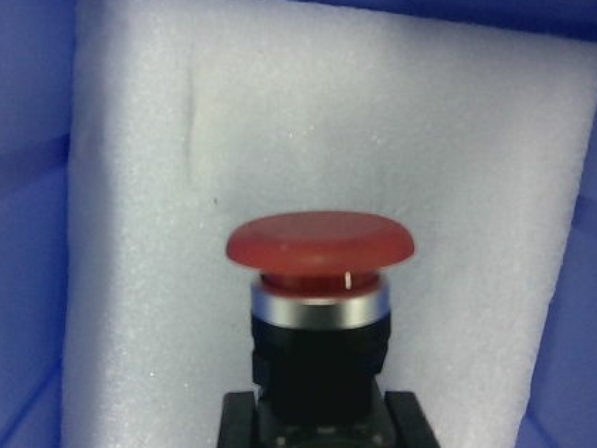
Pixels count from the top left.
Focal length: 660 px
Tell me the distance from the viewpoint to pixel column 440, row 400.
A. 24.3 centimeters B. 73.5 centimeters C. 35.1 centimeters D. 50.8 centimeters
A
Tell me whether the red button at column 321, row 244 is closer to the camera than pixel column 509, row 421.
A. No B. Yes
B
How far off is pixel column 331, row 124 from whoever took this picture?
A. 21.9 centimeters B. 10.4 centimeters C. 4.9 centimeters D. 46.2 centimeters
A
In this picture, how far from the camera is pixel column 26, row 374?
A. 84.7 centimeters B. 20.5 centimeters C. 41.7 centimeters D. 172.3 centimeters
B
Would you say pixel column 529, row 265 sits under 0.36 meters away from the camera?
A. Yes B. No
A
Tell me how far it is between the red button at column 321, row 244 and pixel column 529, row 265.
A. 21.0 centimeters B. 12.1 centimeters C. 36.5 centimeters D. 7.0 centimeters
B
